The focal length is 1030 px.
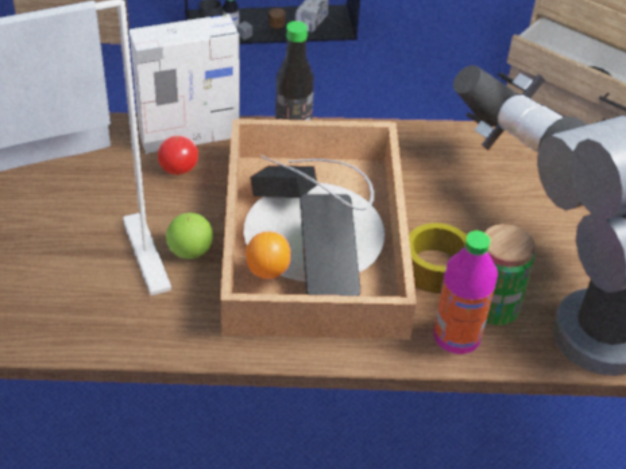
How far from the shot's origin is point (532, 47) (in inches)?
112.13

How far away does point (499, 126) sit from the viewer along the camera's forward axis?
151.7 centimetres

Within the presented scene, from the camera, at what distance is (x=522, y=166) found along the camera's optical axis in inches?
67.05

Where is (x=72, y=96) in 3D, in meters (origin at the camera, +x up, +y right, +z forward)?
(0.172, -0.300, 1.268)

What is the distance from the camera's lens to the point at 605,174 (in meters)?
1.249

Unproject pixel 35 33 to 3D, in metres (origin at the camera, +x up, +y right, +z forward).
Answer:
(0.236, -0.325, 1.189)

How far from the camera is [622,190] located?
1.225 meters

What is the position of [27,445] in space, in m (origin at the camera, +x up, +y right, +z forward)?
(-0.489, -0.661, 2.374)

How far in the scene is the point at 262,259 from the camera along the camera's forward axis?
1.433 metres

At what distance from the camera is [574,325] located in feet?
4.675

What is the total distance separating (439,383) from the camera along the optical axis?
1.400 metres

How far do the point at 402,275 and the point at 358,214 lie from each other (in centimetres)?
17.6

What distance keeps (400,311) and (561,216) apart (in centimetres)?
37.7

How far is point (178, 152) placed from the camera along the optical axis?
1.611 m

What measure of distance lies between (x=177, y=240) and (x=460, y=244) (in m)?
0.413
